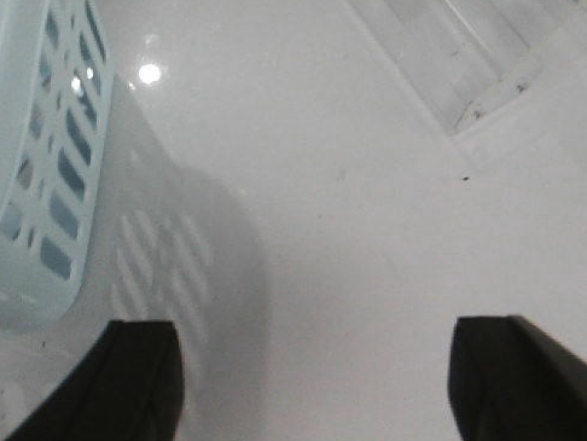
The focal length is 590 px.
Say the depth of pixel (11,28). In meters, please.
Pixel (11,28) sits about 0.152 meters away.

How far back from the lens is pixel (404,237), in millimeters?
The depth is 328 millimeters.

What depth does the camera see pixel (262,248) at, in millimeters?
326 millimeters.

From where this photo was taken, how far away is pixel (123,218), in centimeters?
Roughly 32.9 centimeters from the viewpoint.

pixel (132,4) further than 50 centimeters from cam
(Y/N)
N.

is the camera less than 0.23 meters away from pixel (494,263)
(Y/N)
N.

